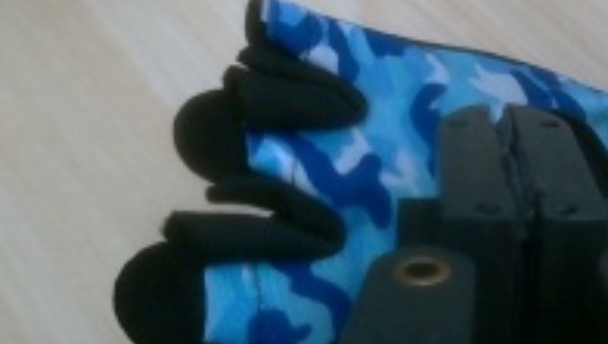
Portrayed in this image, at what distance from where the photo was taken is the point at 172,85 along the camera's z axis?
0.194m

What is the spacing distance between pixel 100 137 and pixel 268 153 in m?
0.056

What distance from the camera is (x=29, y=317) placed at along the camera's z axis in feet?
0.559

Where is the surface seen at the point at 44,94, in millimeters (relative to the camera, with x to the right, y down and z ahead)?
(-68, -22, 198)

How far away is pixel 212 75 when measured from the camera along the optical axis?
193 millimetres

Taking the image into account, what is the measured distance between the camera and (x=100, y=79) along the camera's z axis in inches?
7.78

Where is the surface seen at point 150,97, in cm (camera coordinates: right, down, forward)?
(-4.0, -2.1, 19.3)

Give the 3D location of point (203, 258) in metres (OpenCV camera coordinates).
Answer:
(-0.017, 0.015, 0.129)

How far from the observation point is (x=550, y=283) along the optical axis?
73 millimetres

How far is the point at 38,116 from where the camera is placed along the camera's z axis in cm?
19.5

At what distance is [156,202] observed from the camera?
178mm

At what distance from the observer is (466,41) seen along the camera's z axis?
187 mm

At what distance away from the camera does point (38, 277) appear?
17.4cm
